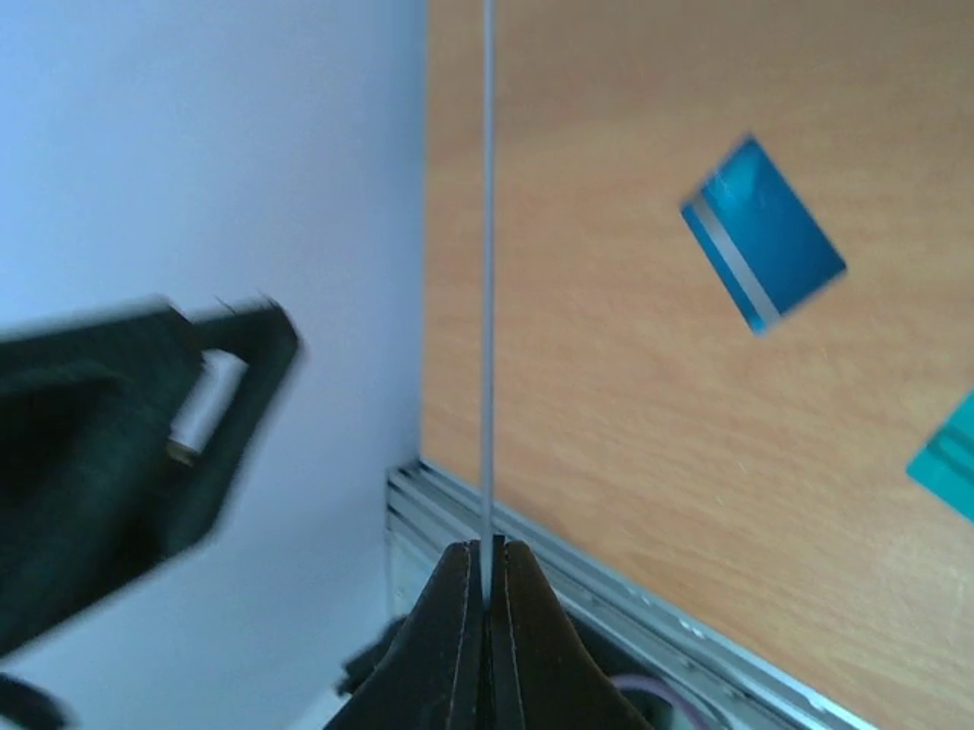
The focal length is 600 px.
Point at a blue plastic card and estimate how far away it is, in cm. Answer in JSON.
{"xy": [772, 257], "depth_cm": 28.3}
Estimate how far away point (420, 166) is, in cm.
64.8
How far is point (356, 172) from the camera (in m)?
0.615
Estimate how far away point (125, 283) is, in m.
0.521
